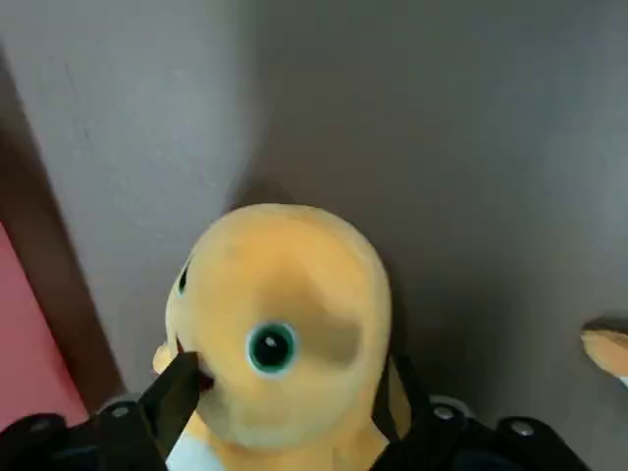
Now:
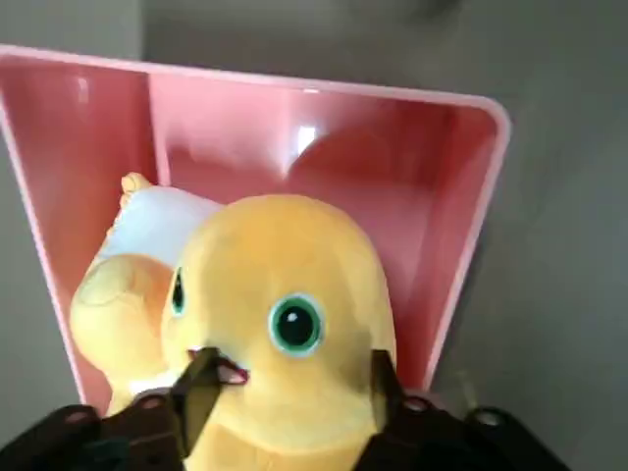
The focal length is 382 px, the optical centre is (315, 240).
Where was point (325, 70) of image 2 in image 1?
out of view
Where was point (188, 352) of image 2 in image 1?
moved
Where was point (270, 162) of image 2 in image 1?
out of view
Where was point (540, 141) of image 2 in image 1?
[30, 53]
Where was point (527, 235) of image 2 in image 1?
[91, 171]
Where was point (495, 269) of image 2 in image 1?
[84, 218]
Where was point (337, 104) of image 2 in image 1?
out of view
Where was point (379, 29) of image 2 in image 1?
out of view
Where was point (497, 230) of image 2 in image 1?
[56, 172]
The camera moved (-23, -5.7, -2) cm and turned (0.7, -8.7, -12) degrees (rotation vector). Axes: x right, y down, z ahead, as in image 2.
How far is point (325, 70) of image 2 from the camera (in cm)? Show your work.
Same point in image 1: out of view, so can't triangulate
Depth by eye ≈ 24.0 cm
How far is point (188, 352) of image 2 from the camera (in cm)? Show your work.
Same point in image 1: it moved, so can't triangulate
Depth by eye ≈ 14.9 cm
